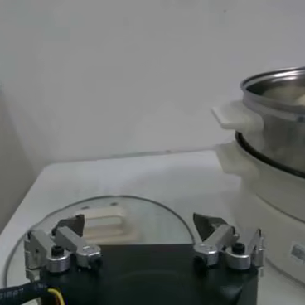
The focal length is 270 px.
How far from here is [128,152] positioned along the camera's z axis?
72.4 cm

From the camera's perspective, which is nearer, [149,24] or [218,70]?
[149,24]

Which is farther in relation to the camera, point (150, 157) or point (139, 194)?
point (150, 157)

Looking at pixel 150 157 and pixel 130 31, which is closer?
pixel 130 31

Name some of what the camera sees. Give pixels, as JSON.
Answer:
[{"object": "glass lid", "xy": [105, 220]}]

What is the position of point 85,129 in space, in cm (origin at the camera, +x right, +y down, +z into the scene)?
(-17.3, -6.1, 69.4)

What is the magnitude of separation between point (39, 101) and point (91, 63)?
0.536 ft

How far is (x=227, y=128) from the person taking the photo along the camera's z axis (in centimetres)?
33.3

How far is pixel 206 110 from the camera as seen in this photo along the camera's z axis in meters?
0.70

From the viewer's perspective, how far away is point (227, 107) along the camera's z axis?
373mm

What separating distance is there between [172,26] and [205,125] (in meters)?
0.25

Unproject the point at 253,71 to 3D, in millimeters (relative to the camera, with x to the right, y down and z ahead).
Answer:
(233, -188, 669)

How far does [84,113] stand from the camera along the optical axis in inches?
26.72

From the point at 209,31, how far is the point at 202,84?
114 mm

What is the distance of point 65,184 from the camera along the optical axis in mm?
607

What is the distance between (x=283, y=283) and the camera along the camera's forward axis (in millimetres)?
347

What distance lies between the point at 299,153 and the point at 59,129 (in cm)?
56.2

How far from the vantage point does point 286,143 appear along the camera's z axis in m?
0.30
